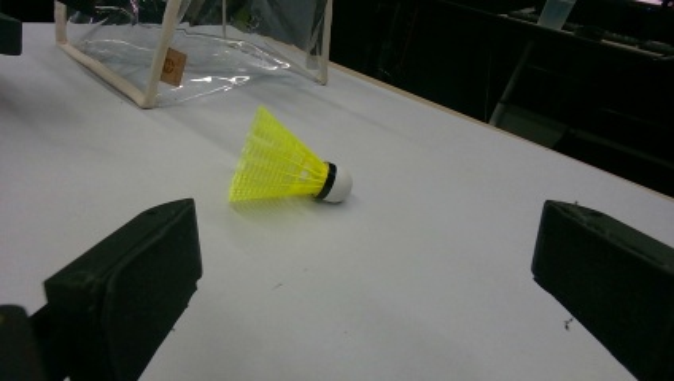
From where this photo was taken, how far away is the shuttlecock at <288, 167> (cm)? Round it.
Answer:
about 23 cm
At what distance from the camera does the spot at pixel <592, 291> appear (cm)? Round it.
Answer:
about 7 cm
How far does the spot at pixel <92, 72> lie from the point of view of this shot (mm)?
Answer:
about 367 mm
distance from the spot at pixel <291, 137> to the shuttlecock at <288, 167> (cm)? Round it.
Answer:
about 2 cm
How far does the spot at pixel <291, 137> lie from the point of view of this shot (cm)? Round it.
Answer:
about 23 cm
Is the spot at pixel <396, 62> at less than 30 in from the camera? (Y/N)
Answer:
N
